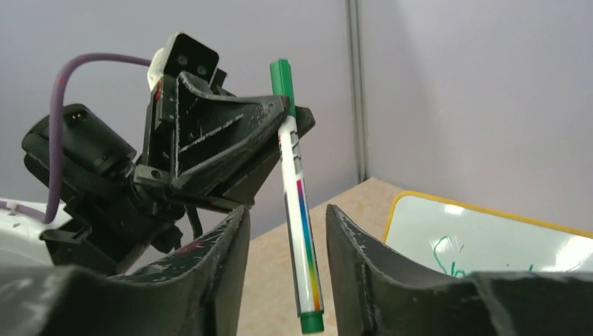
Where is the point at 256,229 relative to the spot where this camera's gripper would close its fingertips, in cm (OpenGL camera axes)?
(-10.9, -14.7, -69.7)

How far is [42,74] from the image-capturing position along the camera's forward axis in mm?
509

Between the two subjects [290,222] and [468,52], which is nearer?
[290,222]

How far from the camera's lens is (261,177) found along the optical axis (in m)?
0.19

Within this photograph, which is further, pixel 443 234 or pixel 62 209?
pixel 443 234

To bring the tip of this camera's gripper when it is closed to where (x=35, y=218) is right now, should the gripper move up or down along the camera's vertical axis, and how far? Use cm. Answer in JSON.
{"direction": "down", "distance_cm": 2.5}

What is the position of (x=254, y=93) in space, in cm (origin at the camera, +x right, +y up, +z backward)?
(-10.5, 18.9, -74.5)

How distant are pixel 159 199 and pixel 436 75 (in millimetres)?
705

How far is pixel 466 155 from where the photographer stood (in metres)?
0.73

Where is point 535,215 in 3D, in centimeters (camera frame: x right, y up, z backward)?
(51.6, -9.9, -64.5)

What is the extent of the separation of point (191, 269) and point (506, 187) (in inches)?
30.82

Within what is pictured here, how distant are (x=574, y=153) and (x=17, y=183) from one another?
1.01m

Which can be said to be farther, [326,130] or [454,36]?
[326,130]

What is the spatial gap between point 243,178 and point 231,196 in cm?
2.0

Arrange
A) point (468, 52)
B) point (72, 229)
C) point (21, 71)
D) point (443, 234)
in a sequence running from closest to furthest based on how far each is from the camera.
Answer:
point (72, 229), point (443, 234), point (21, 71), point (468, 52)

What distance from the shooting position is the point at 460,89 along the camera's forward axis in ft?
2.25

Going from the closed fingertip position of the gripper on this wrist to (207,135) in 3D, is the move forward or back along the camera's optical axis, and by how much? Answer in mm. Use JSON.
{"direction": "forward", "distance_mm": 34}

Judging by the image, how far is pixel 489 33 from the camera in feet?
1.97

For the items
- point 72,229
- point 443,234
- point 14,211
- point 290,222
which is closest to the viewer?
point 290,222

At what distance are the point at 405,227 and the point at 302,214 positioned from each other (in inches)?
13.21

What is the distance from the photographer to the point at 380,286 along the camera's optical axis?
0.06 metres

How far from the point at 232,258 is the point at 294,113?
92mm

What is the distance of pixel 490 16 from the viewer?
1.929 ft

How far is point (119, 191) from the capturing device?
0.790ft

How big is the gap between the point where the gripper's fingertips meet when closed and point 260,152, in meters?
0.04

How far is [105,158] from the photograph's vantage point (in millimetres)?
235

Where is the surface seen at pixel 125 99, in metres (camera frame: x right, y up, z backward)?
(-0.337, 0.140, -0.590)
